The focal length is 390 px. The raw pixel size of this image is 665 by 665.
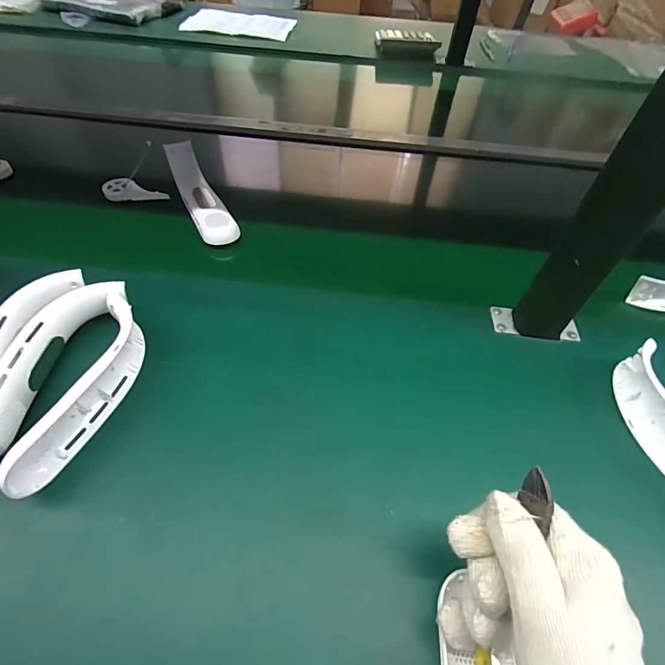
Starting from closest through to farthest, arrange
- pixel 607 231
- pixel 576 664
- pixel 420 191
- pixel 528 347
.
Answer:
pixel 576 664 → pixel 607 231 → pixel 528 347 → pixel 420 191

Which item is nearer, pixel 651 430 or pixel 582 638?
pixel 582 638

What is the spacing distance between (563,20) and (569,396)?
2.157 m

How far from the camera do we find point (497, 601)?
22.9 centimetres

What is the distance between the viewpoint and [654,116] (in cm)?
29.7

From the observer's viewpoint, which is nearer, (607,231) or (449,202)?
(607,231)

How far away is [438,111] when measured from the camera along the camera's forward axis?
112.3cm

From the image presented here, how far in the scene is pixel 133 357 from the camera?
1.337 feet

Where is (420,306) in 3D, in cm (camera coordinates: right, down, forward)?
(10.9, -3.3, 48.5)

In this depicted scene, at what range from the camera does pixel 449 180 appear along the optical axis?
258.1 centimetres

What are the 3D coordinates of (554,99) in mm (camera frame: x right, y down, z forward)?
(1107, -1164, 1942)

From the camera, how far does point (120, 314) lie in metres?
0.399

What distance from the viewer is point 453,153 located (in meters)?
0.764

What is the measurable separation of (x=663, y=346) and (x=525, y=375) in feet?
0.680

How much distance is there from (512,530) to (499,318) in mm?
293

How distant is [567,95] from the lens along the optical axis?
1.899 metres

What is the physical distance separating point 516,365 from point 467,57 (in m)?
0.970

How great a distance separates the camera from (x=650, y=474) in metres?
0.362

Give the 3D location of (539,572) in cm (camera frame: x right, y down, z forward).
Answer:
(11.5, 13.3, 21.6)

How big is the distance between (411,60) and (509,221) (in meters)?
0.606

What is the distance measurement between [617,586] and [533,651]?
0.197ft

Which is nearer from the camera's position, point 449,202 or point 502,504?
point 502,504

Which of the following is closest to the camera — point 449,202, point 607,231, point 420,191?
point 607,231
